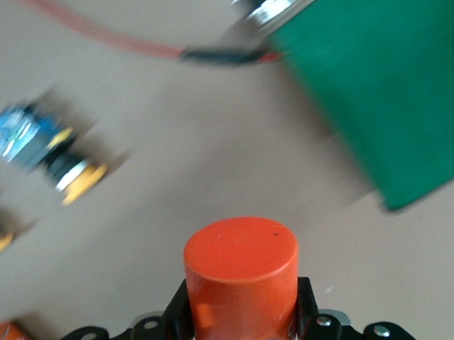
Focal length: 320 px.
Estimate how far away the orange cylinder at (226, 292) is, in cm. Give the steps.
True size ≈ 4.0 cm
Opposite edges: (188, 292), (296, 292)
Size in pixels = 296 - 188 = 108 px
Depth = focal length * true size / size in pixels = 320 * 4.0 / 108 = 11.9 cm
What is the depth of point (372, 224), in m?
0.320
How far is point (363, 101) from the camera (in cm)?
19.7
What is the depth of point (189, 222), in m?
0.308
